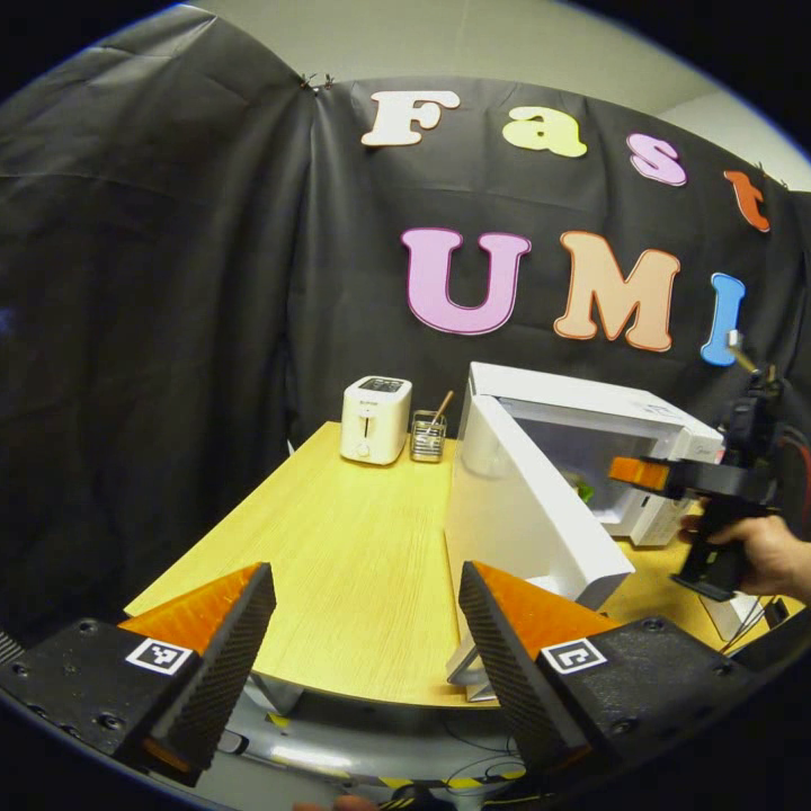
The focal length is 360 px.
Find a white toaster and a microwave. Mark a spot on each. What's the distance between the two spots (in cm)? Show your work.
White toaster: at (375, 420), depth ≈ 67.8 cm
Microwave: at (606, 422), depth ≈ 41.1 cm
Difference in the image plane ≈ 30.8 cm
Depth difference = 67.8 − 41.1 = 26.7 cm
Total distance = √(difference in the image plane² + depth difference²) = √(30.8² + 26.7²) = 40.8 cm
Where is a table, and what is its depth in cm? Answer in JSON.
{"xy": [347, 541], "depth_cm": 46.8}
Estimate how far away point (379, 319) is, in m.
0.885
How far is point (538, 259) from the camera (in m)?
0.725
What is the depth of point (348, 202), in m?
0.780
